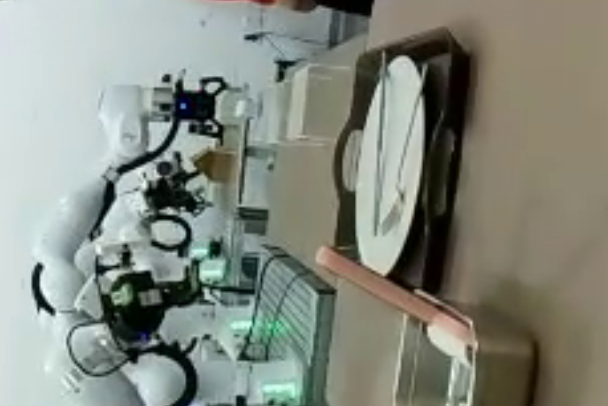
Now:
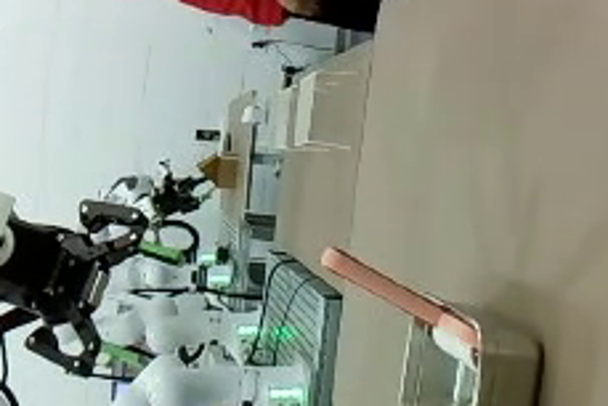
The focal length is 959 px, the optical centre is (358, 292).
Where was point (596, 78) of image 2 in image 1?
[592, 75]
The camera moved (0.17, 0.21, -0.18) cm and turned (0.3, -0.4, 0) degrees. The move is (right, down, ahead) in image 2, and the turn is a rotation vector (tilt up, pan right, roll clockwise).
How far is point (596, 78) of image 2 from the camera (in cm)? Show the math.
Same point in image 1: (592, 75)
Lens distortion: too large to triangulate
Depth ~ 68.4 cm
